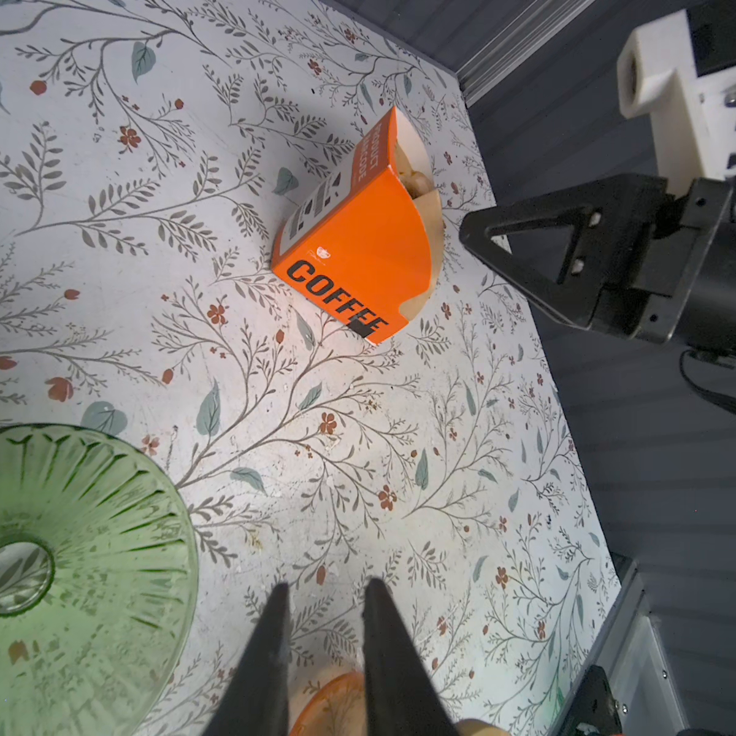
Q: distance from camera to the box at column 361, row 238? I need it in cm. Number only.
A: 25.9
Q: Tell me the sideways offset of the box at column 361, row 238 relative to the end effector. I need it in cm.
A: right by 2.5
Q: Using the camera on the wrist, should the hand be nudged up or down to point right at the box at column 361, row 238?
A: up
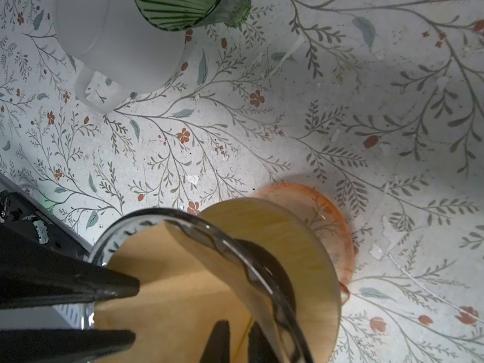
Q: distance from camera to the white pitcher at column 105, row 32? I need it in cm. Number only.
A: 21.3
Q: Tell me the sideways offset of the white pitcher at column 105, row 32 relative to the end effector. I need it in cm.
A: left by 10.3
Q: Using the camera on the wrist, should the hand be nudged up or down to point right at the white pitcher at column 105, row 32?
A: up
